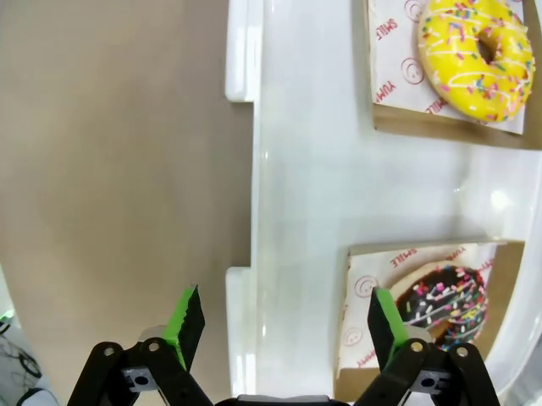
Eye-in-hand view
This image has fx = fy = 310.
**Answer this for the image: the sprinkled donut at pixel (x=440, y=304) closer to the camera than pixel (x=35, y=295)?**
Yes

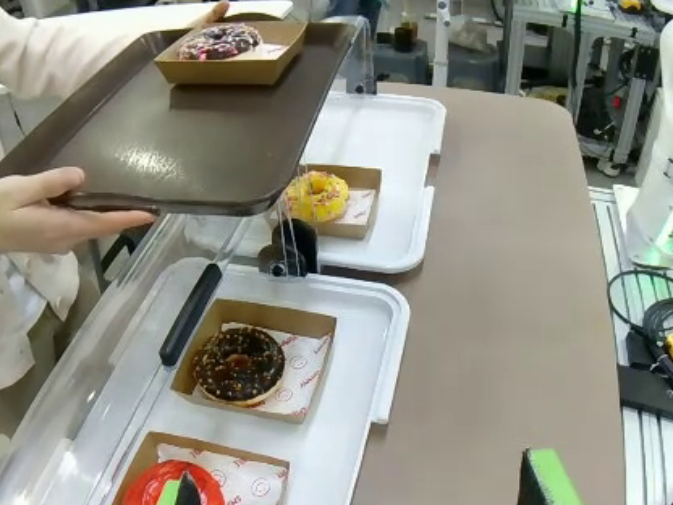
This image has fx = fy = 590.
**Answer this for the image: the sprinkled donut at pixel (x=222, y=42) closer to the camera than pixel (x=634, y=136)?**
Yes

